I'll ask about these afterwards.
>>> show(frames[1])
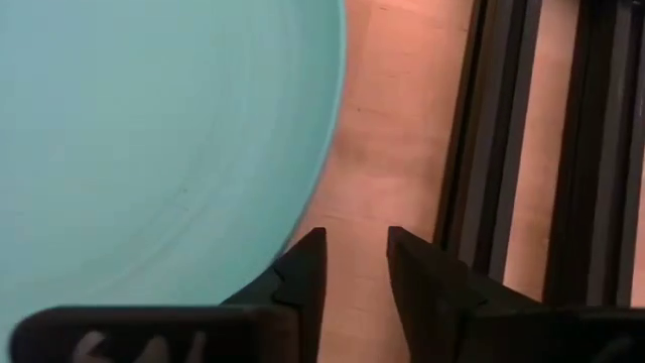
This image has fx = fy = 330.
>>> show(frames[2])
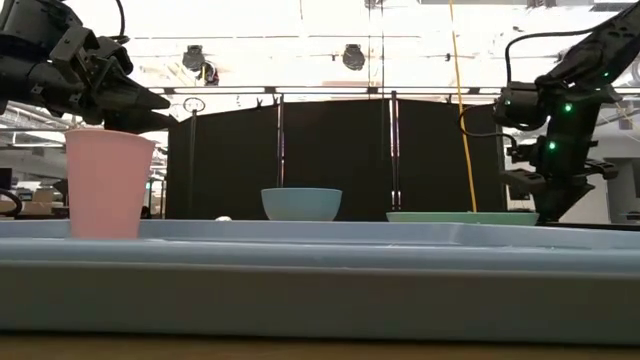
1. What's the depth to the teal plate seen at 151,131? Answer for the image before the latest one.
12.2 cm
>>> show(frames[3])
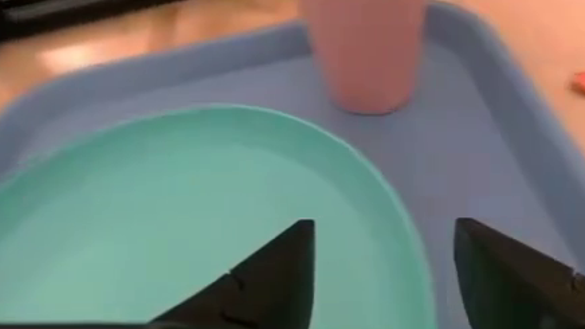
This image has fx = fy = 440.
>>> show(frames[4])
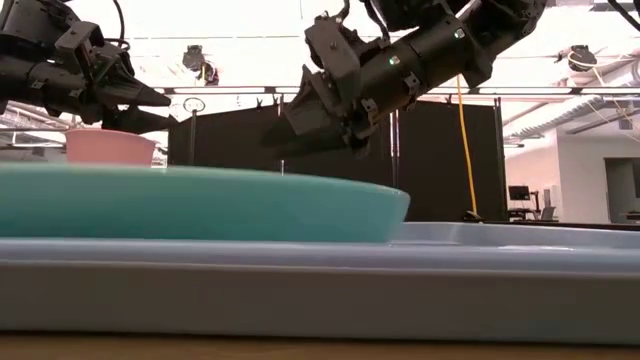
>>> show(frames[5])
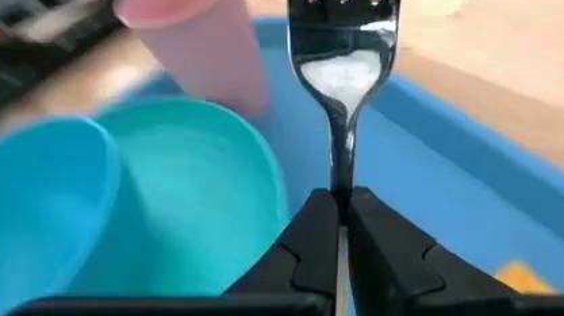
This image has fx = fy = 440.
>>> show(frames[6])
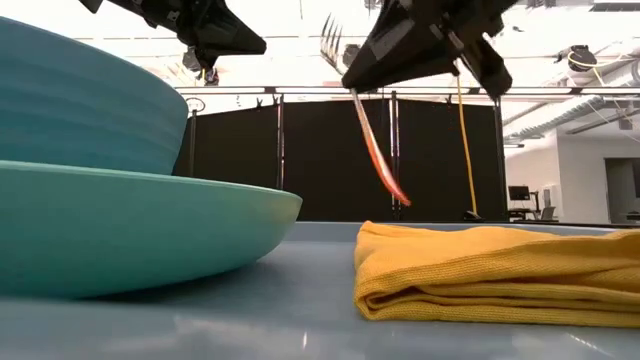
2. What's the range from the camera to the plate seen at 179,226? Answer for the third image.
24.2 cm
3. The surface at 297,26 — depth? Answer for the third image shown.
31.6 cm
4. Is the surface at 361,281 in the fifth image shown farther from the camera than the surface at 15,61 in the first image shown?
Nope
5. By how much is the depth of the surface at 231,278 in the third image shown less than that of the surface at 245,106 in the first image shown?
5.0 cm
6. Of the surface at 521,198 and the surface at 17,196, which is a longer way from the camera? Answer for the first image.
The surface at 521,198
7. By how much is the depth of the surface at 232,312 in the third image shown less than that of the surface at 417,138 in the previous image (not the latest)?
22.2 cm
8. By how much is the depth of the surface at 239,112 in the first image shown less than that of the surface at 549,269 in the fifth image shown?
8.9 cm
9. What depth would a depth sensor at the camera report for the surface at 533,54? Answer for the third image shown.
27.4 cm
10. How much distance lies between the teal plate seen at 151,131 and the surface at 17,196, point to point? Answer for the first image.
5.0 cm
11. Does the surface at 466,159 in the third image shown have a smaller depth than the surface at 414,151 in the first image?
Nope
